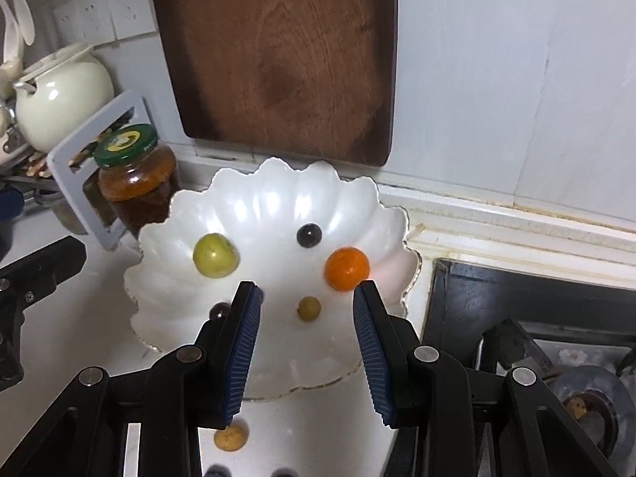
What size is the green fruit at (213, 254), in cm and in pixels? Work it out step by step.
Real size ≈ 4.8 cm
Endpoints: (201, 238), (228, 274)
Size in the image = √((228 - 201)² + (274 - 238)²) = 45 px
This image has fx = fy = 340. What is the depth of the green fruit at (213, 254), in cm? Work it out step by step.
Depth = focal length · real size / size in the image = 340 · 4.8 / 45 = 36.3 cm
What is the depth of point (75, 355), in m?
0.29
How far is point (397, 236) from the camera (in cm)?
32.6
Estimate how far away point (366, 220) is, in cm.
37.0
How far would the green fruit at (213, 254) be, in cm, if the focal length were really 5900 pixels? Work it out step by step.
Depth = focal length · real size / size in the image = 5900 · 4.8 / 45 = 629.3 cm
